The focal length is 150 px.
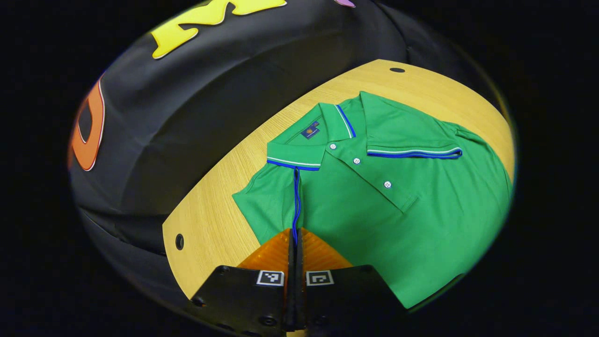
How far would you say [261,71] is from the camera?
0.254 meters

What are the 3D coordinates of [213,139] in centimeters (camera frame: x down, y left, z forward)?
(-8.6, 19.5, 29.9)

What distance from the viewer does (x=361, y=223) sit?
0.146 meters

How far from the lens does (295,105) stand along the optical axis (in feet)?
1.121

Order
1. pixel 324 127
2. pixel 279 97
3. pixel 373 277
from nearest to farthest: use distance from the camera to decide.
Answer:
pixel 373 277 < pixel 324 127 < pixel 279 97

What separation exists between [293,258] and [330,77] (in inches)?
18.92

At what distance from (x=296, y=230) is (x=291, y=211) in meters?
0.038

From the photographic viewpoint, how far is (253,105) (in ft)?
0.989

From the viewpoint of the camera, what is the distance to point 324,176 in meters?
0.201

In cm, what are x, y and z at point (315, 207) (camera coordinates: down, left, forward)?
(4.9, -2.1, 18.1)

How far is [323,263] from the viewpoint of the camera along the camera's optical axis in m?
0.082

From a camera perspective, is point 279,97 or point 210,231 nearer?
point 210,231

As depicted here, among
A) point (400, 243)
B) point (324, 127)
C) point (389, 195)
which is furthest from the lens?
point (324, 127)

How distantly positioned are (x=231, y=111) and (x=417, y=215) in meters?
0.383

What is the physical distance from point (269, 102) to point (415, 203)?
360mm

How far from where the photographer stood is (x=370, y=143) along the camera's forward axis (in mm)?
190

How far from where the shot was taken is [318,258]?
0.090m

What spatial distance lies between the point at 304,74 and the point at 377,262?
1.452 feet

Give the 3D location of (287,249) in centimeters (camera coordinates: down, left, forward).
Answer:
(6.9, 0.9, 10.3)

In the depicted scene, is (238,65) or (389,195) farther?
(238,65)

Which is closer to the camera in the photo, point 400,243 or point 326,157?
point 400,243

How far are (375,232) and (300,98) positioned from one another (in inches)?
15.01

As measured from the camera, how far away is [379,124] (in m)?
0.203
